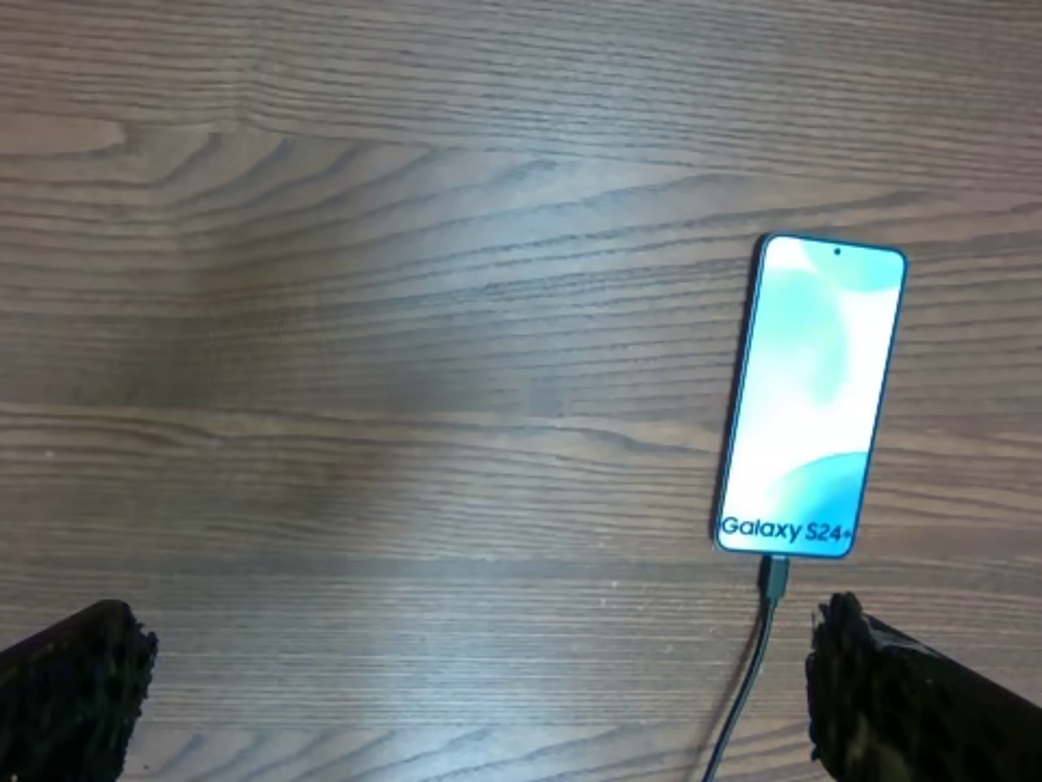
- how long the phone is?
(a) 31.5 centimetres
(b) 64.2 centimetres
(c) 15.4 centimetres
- (c) 15.4 centimetres
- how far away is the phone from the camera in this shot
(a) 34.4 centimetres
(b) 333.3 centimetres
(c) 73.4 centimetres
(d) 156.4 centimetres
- (a) 34.4 centimetres
